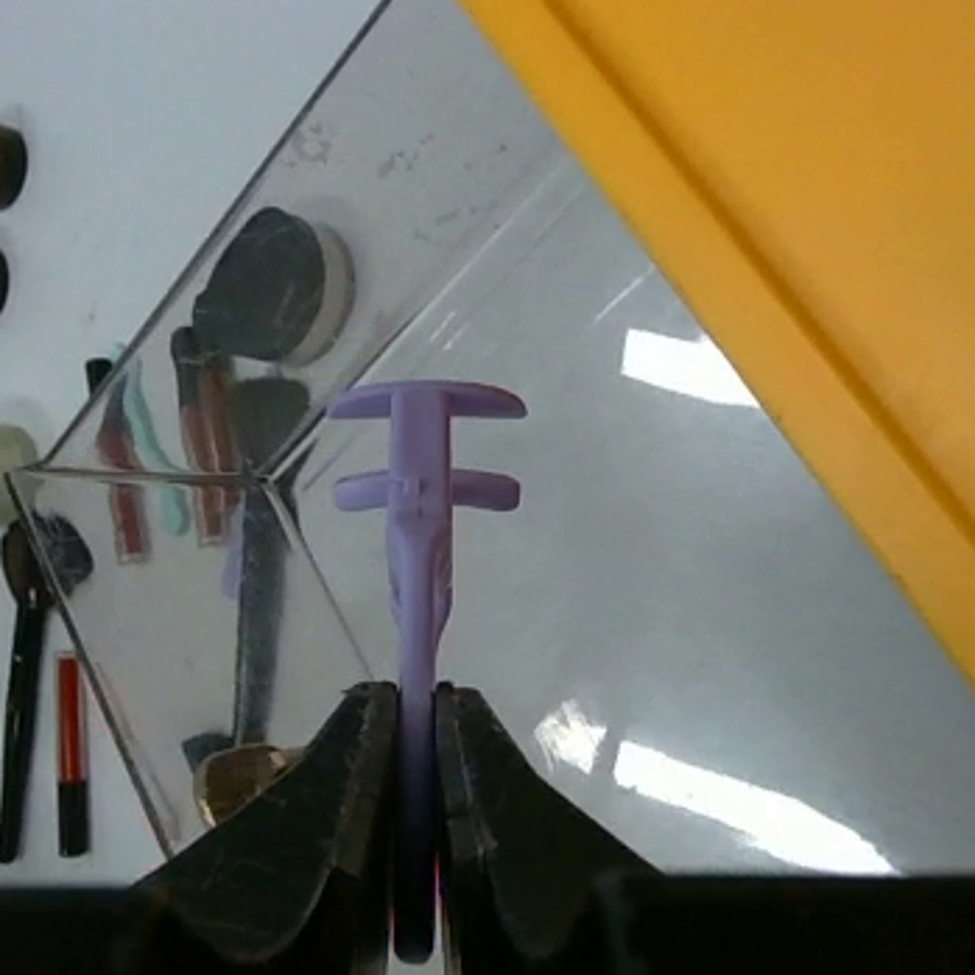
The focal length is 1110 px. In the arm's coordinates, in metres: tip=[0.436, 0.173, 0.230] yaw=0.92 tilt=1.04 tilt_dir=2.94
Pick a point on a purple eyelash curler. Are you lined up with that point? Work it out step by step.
Purple eyelash curler: pixel (414, 579)
Spot straight below the gripper: (875, 634)
Gap right in the picture: about 0.004 m
Gap up in the picture: about 0.016 m
Picture right, in the arm's axes = (cos(yaw), sin(yaw)) = (cos(0.92), sin(0.92)) = (0.606, 0.796)
Picture up, in the arm's axes = (-sin(yaw), cos(yaw)) = (-0.796, 0.606)
Move = gap right * picture right + gap up * picture up = 0.004 * (0.606, 0.796) + 0.016 * (-0.796, 0.606) = (-0.010, 0.013) m
New position = tip + move = (0.436, 0.173) + (-0.010, 0.013) = (0.426, 0.186) m
Length of the move = sqrt((-0.010)^2 + 0.013^2) = 0.016 m
Lined up (within 0.02 m)? 0.016 < 0.02, so yes
